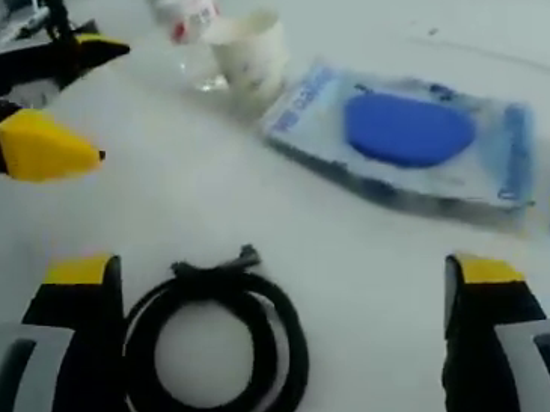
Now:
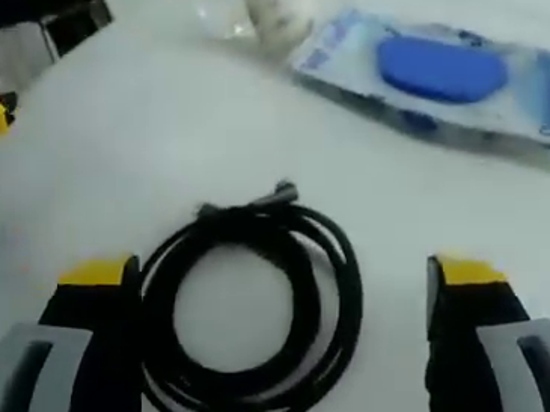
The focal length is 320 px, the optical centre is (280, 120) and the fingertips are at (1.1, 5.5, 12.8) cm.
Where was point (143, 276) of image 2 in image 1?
[128, 323]
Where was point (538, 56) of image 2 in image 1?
[506, 112]
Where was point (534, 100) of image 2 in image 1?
[497, 161]
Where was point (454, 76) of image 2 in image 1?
[417, 139]
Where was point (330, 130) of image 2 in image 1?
[295, 195]
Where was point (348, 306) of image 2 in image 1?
[296, 361]
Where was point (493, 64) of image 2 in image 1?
[459, 122]
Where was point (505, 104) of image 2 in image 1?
[468, 166]
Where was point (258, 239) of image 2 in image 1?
[225, 297]
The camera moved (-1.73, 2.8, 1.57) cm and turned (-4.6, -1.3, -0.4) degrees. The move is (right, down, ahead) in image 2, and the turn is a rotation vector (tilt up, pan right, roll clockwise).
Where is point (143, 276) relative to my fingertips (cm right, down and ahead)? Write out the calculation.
Match in image 1: (128, 323)
Lens distortion: too large to triangulate
Depth by eye ≈ 14.7 cm
Right of the camera ≈ -7.4 cm
Down from the camera ≈ 8.5 cm
From the fingertips = (right, down, depth) − fingertips = (-7.4, 8.5, 14.7) − (1.1, 5.5, 12.8) = (-8.5, 3.0, 1.9) cm
Is that point where the fingertips would close? no
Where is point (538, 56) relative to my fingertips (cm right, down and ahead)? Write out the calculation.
Match in image 1: (506, 112)
Lens distortion: too large to triangulate
Depth by eye ≈ 18.0 cm
Right of the camera ≈ 19.5 cm
Down from the camera ≈ -4.8 cm
From the fingertips = (right, down, depth) − fingertips = (19.5, -4.8, 18.0) − (1.1, 5.5, 12.8) = (18.4, -10.3, 5.2) cm
Is that point where the fingertips would close? no
